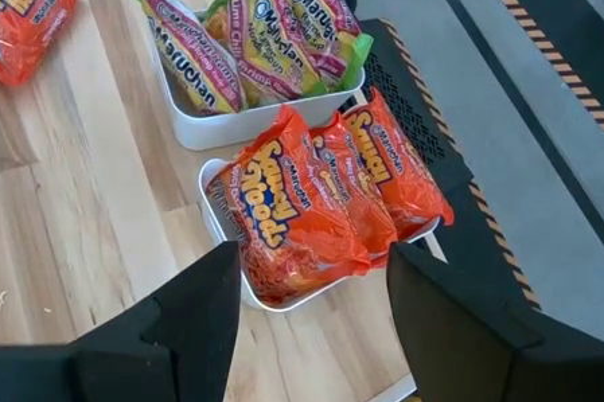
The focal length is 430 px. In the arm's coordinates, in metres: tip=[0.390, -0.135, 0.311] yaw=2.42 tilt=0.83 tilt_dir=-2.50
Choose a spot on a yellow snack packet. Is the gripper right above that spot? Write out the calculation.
Yellow snack packet: pixel (338, 45)
Where the gripper would land: (209, 358)
Gap right in the picture ≈ 0.094 m
Gap up in the picture ≈ 0.273 m
Picture right, in the arm's axes = (cos(yaw), sin(yaw)) = (cos(2.42), sin(2.42)) = (-0.751, 0.661)
Picture up, in the arm's axes = (-sin(yaw), cos(yaw)) = (-0.661, -0.751)
Move = gap right * picture right + gap up * picture up = 0.094 * (-0.751, 0.661) + 0.273 * (-0.661, -0.751) = (-0.251, -0.143) m
Target = tip + move = (0.390, -0.135) + (-0.251, -0.143) = (0.139, -0.278) m
Distance to move = sqrt((-0.251)^2 + (-0.143)^2) = 0.289 m
Lined up (within 0.02 m)? 0.289 >= 0.02, so no
